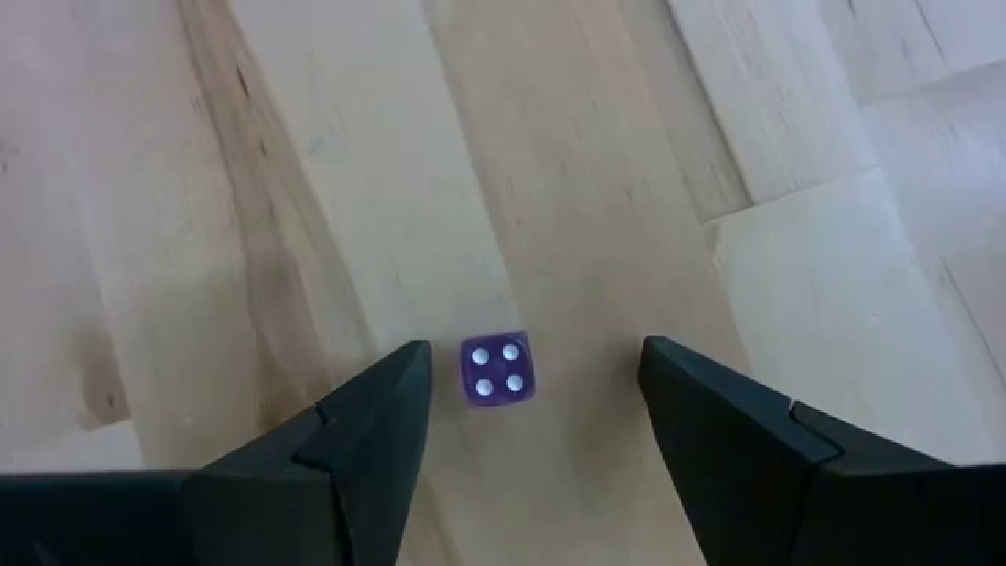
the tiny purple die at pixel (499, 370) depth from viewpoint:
9.7 centimetres
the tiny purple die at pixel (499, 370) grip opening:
1.3 centimetres
